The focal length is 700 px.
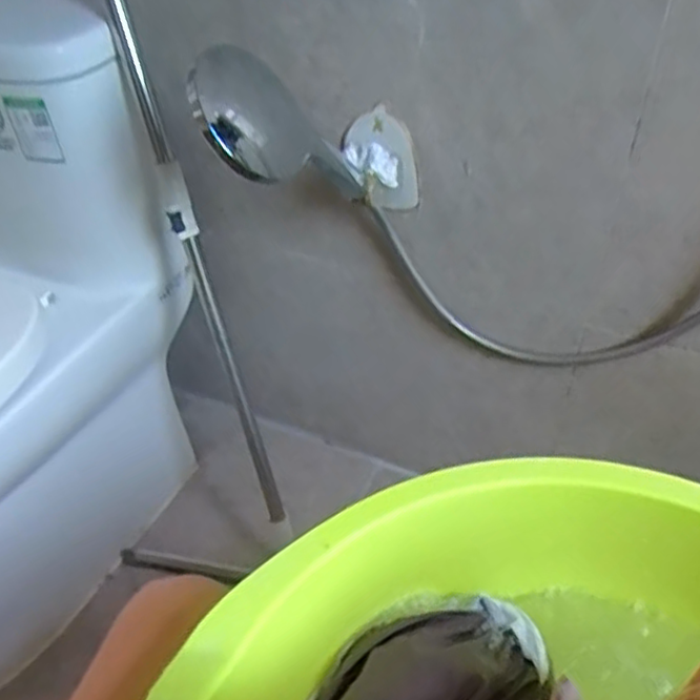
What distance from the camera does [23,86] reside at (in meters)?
0.61

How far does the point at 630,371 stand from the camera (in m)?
0.77

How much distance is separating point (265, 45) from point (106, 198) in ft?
0.83

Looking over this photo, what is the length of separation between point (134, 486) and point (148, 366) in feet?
0.58

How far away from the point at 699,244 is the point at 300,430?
24.66 inches

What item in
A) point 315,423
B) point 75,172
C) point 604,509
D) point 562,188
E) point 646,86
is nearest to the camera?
point 604,509

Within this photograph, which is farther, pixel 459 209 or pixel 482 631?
pixel 459 209

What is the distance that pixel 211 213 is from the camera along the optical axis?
0.88 meters

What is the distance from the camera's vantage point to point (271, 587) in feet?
1.31

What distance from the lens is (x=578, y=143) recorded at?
2.108ft

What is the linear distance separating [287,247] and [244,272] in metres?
0.08

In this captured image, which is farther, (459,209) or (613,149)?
(459,209)

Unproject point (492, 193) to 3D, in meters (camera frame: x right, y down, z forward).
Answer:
(0.145, -0.159, 0.715)

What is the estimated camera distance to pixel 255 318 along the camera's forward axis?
1.00m

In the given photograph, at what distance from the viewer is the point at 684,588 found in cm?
45.9

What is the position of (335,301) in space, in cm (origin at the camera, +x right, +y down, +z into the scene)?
(-1.9, -6.6, 93.9)

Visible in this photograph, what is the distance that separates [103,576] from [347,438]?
1.255 ft

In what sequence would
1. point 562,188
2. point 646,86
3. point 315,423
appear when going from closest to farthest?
point 646,86
point 562,188
point 315,423

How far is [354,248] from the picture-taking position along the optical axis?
85.1cm

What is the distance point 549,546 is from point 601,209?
0.35 meters

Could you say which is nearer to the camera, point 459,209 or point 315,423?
point 459,209

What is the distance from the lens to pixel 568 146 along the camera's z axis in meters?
0.65

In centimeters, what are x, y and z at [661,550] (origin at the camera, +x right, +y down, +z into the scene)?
(20.3, 13.1, 45.6)
